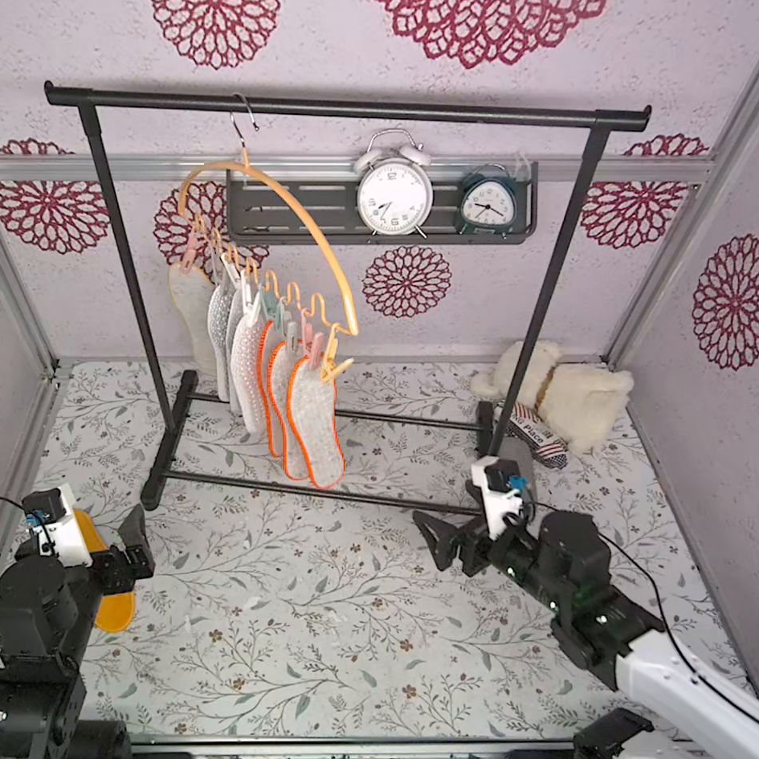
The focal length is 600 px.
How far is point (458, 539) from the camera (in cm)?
70.5
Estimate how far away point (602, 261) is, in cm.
111.2
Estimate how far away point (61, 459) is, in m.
1.08
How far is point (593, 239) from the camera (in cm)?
107.5
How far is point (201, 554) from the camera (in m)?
0.97
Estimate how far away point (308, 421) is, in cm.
78.4
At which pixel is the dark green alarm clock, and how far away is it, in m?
(488, 203), 0.917 m
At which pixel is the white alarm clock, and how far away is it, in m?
(393, 197), 0.887 m
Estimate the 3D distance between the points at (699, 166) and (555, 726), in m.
0.88
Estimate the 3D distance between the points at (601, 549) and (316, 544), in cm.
48.0
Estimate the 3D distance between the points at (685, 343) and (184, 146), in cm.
92.8
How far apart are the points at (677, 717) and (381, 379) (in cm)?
77.9
